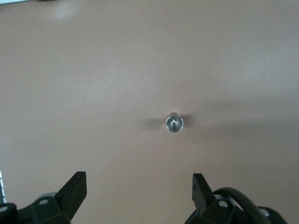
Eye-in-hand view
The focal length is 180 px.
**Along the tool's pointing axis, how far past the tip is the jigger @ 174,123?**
34.9 cm

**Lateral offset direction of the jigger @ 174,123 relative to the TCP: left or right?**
right

